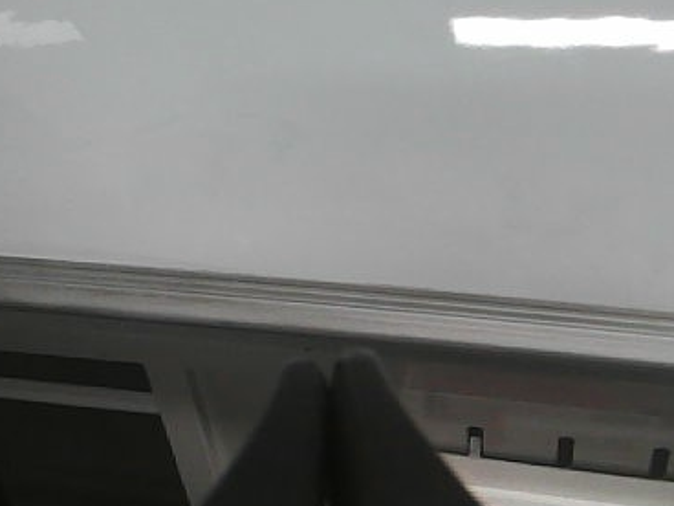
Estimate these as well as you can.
Q: How far is pixel (x=506, y=228) from where the picture was taken?
(1) 2.6 inches
(2) 11.9 inches
(3) 5.6 inches
(4) 25.5 inches
A: 2
Q: Let me know the depth of pixel (x=482, y=402).
(1) 15.7 inches
(2) 25.4 inches
A: 1
Q: What's the camera depth reading for pixel (x=143, y=85)?
(1) 12.6 inches
(2) 8.9 inches
A: 1
Q: Give me the depth of pixel (x=621, y=492).
(1) 35.1 inches
(2) 16.3 inches
A: 2
Q: Camera-to-pixel (x=630, y=310) range?
(1) 11.8 inches
(2) 6.2 inches
A: 1
Q: For pixel (x=434, y=483) and pixel (x=477, y=400), whose distance to the camera is larger?
(1) pixel (x=434, y=483)
(2) pixel (x=477, y=400)
A: 2
